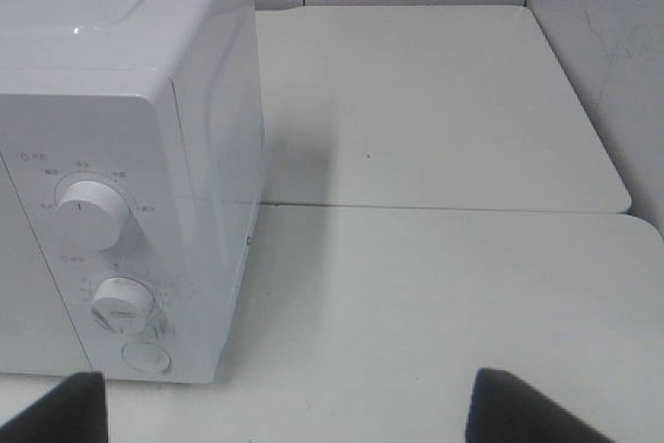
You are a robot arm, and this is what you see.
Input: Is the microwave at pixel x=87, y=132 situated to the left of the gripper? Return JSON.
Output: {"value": true}
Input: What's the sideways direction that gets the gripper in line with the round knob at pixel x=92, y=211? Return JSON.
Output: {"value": "left"}
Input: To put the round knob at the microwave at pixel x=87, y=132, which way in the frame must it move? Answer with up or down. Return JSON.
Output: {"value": "up"}
